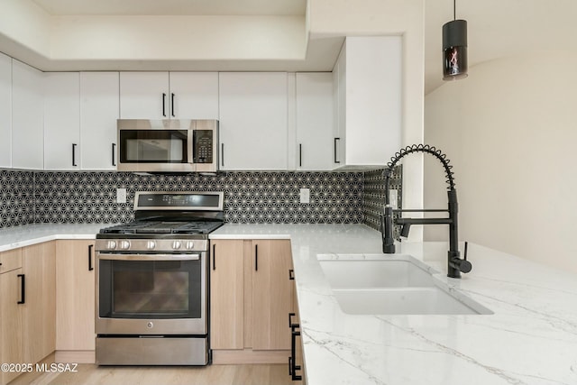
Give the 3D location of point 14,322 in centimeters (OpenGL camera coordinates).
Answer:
(-154, -73, -207)

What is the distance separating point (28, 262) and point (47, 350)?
61cm

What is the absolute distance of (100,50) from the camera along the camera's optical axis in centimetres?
250

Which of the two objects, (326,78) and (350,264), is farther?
(326,78)

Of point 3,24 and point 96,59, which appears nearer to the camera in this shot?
point 3,24

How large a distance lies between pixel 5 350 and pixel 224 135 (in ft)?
6.00

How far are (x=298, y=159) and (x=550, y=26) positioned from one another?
7.40 feet

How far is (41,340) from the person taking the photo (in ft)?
7.45

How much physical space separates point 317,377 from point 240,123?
2.34m

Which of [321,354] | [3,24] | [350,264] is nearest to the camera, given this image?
[321,354]

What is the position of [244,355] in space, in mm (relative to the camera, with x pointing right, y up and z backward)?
(-292, -1090, -2451)

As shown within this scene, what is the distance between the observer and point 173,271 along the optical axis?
7.68 feet

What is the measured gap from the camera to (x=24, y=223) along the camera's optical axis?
9.36 ft

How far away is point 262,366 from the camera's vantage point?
2.43 m

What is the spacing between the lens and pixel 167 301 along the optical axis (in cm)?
235

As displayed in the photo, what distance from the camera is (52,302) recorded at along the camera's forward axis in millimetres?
2363

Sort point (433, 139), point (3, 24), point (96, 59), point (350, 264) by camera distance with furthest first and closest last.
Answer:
point (433, 139), point (96, 59), point (3, 24), point (350, 264)

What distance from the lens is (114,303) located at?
236 cm

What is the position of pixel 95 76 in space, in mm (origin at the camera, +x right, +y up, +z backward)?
(-1438, 865, -2729)

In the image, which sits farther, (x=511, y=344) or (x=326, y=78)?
(x=326, y=78)

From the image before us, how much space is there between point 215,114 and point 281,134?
52 centimetres

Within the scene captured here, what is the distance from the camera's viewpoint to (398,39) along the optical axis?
6.91 feet

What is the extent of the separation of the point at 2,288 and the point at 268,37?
2.18 m
